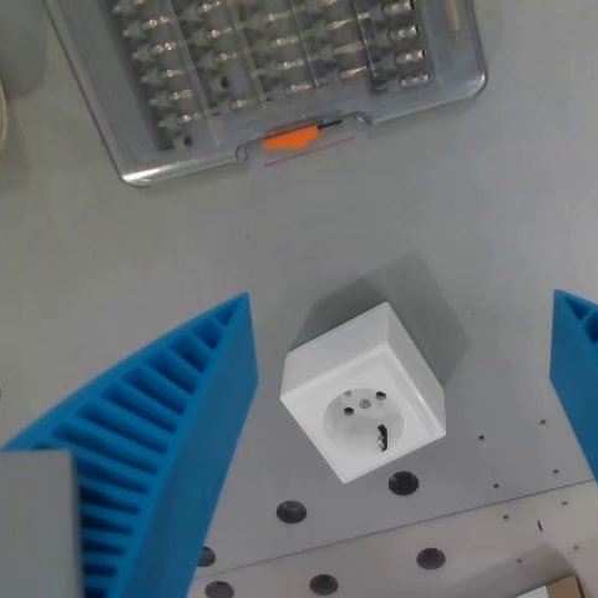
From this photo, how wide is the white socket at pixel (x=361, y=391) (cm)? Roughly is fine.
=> Around 7 cm.
